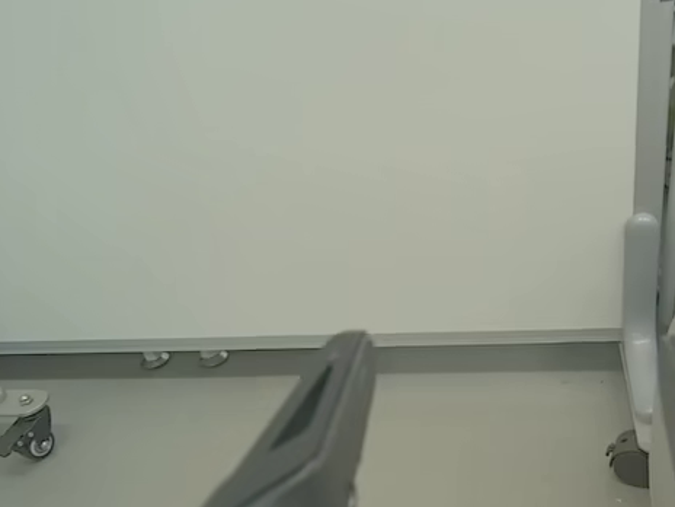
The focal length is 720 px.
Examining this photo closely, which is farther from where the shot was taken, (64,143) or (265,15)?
(64,143)

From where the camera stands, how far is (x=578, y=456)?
2.541 ft

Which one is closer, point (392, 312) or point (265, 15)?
point (265, 15)

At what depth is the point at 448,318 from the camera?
0.901 meters

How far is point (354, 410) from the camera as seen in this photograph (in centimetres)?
10.0

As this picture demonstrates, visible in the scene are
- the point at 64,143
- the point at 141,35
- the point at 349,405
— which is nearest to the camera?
the point at 349,405

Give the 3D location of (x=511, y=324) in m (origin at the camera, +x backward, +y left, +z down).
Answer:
(-0.884, -0.219, 0.089)

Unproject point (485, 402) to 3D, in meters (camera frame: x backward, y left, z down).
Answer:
(-0.890, -0.187, 0.190)

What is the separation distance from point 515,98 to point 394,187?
17.2cm

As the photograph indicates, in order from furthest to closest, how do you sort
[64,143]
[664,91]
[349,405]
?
1. [64,143]
2. [664,91]
3. [349,405]

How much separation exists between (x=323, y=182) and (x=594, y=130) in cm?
31.2

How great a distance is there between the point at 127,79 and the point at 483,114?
0.391 meters

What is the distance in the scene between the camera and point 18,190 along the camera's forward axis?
0.956 metres

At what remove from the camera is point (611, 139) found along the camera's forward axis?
743mm

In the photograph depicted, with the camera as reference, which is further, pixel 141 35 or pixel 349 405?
pixel 141 35

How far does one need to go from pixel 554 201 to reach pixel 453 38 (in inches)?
8.35

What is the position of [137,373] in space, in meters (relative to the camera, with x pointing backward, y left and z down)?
(-1.105, 0.281, 0.175)

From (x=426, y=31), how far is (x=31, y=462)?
71.7 cm

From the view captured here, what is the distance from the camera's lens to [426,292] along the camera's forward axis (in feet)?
2.919

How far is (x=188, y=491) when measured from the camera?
865mm

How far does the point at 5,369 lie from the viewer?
114.7 centimetres

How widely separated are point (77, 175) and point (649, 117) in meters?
0.663

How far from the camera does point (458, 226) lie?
2.748ft
